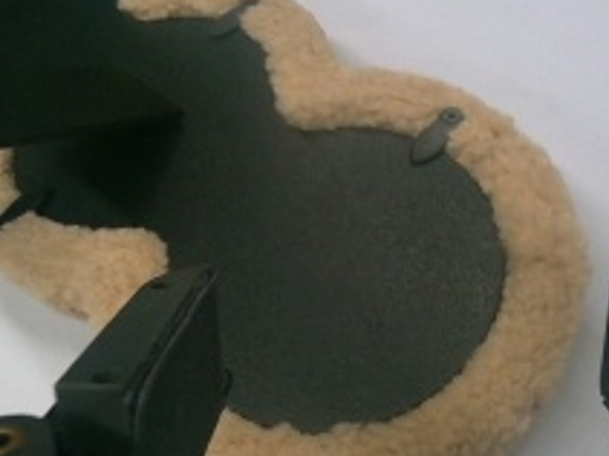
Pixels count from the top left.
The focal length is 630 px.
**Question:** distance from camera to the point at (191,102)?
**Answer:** That's 206 millimetres.

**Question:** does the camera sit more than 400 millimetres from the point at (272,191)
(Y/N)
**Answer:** N

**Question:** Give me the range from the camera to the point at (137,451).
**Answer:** Its depth is about 66 millimetres.

